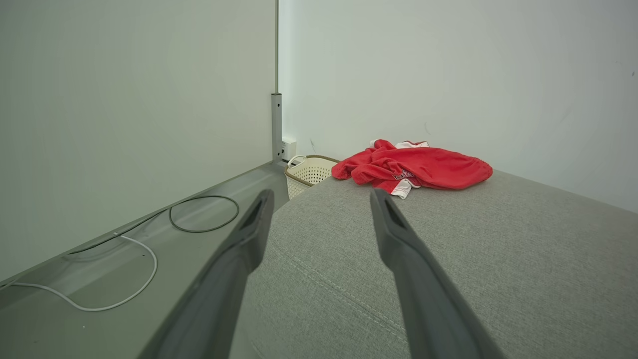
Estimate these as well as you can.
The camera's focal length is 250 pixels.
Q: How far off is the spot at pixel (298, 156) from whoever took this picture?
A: About 103.4 centimetres from the camera.
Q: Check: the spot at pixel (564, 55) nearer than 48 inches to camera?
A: Yes
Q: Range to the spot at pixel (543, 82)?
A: Approximately 54.1 centimetres.
